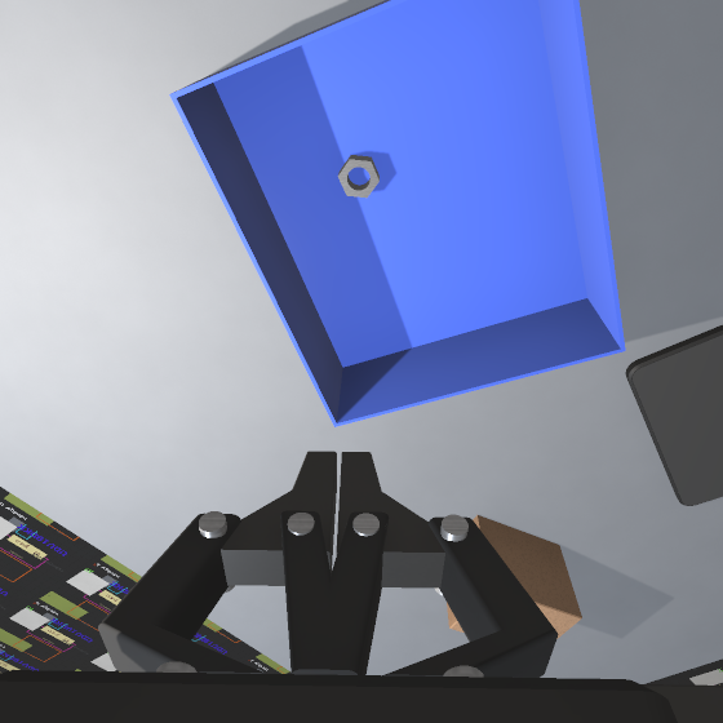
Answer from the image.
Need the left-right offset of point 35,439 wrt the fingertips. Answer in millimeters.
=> It comes to 243 mm left.
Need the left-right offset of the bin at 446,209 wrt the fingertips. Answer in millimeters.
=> It comes to 50 mm right.
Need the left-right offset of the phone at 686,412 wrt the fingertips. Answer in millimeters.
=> It comes to 221 mm right.
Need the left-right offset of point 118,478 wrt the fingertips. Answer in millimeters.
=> It comes to 189 mm left.
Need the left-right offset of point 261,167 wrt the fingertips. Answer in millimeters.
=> It comes to 52 mm left.
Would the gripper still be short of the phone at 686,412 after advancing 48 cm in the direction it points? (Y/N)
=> N
